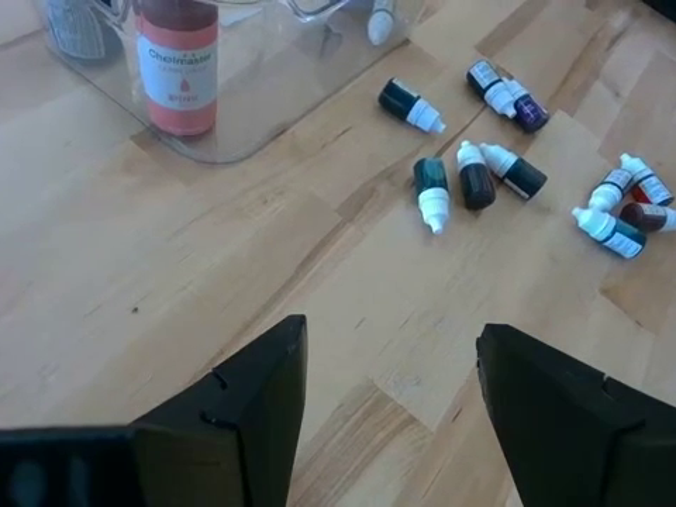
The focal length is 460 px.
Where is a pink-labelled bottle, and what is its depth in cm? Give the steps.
Position in the image: (175, 21)
Edges: (140, 68), (216, 68)
Span in pixels = 216 - 140 = 76 px
Real span ≈ 3.5 cm
Distance from the camera = focal length · real span / span in pixels = 460 · 3.5 / 76 = 21.2 cm
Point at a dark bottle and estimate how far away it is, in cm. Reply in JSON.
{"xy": [479, 189], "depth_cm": 27.7}
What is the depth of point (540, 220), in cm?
29.9
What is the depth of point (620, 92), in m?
0.41
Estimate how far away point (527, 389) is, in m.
0.08
